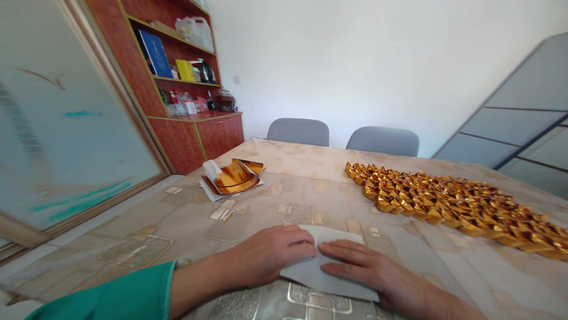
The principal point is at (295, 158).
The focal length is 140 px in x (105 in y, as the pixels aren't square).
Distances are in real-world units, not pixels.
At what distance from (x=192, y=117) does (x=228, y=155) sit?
112.3 cm

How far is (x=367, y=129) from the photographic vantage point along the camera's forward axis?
32.07 inches

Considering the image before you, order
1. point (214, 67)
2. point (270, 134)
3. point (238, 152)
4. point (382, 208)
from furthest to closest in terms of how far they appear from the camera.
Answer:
point (214, 67) → point (270, 134) → point (238, 152) → point (382, 208)

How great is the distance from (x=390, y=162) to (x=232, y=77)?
1884 millimetres

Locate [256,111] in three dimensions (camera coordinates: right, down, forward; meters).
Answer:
(-0.472, -0.752, 1.697)

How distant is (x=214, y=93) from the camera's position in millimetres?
1572

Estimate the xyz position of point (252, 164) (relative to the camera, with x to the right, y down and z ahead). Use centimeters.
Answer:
(-15.0, 2.9, 49.8)

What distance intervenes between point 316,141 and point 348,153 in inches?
8.64

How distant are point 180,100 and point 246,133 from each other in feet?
2.615

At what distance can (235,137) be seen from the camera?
173.3 cm

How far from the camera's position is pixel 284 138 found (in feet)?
2.855

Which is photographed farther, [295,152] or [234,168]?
[295,152]

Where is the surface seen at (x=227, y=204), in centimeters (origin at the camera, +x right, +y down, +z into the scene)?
(-16.6, 15.0, 34.2)

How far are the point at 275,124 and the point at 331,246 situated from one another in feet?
2.668

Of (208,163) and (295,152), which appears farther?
(295,152)

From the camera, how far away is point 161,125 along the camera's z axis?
1185 millimetres

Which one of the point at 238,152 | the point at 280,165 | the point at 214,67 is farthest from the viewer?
the point at 214,67

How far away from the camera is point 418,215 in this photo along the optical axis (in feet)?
1.172

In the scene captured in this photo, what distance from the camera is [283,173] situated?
0.509 metres

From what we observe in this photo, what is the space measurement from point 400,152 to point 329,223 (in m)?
0.759

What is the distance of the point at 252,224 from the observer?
11.80 inches

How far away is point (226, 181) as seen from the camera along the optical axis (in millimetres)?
382

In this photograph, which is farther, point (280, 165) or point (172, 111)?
point (172, 111)
